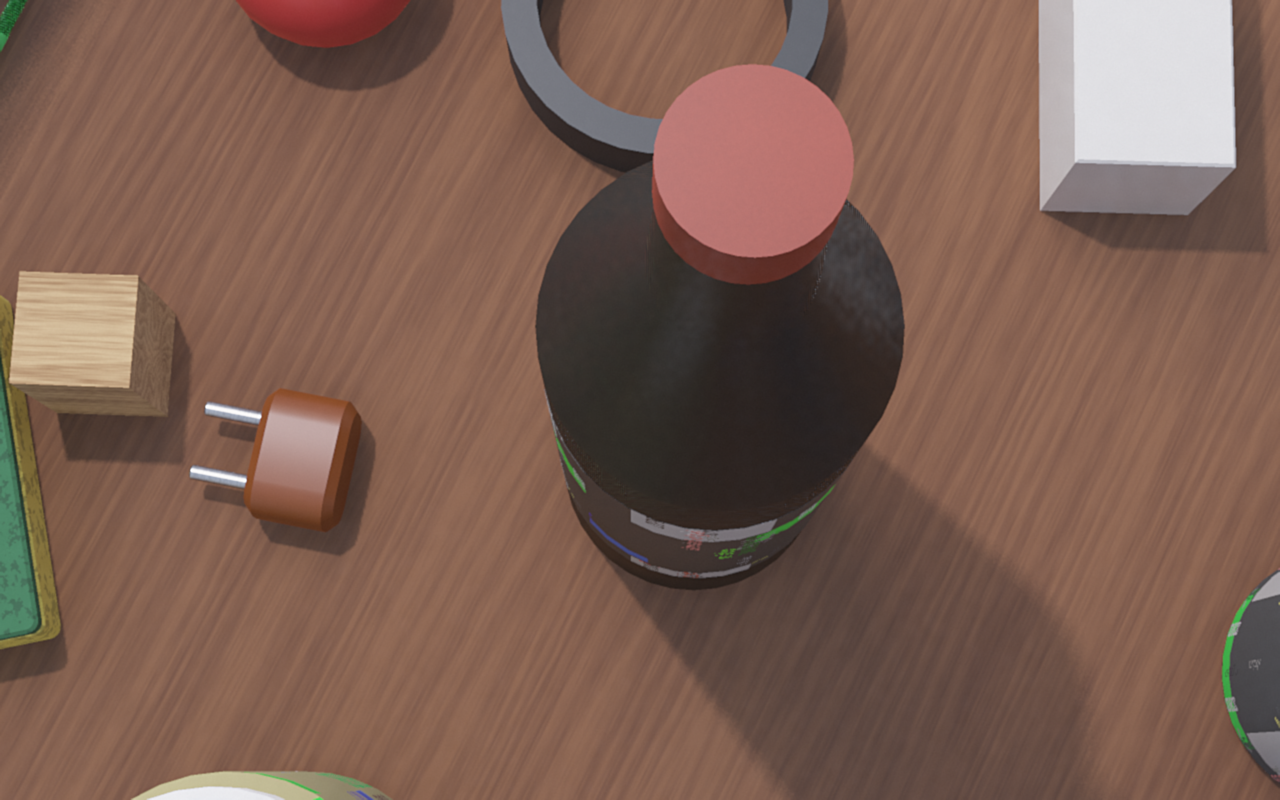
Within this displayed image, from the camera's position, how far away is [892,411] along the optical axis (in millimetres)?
602

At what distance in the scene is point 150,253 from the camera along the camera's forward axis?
2.001 feet

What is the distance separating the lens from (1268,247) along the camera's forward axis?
61.2cm

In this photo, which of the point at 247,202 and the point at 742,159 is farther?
the point at 247,202

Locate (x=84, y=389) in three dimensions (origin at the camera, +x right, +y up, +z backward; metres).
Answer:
(-0.154, 0.003, -0.560)

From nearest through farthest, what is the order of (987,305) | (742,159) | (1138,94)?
(742,159)
(1138,94)
(987,305)

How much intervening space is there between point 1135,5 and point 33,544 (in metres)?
0.348

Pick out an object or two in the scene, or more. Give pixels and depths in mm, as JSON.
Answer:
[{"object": "block", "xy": [92, 344], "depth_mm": 557}, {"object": "plug", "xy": [293, 458], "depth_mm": 573}]

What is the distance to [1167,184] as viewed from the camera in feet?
1.911

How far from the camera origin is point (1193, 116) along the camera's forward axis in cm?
56.6

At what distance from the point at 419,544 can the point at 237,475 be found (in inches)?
2.22

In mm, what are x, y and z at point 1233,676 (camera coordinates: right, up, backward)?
(168, -78, -573)

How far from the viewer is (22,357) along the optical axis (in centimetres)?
55.6

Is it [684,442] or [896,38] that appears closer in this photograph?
[684,442]

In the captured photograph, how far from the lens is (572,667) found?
1.930 ft

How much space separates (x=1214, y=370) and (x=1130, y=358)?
0.99 inches

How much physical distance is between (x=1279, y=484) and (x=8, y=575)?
14.48 inches

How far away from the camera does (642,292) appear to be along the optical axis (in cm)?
36.7
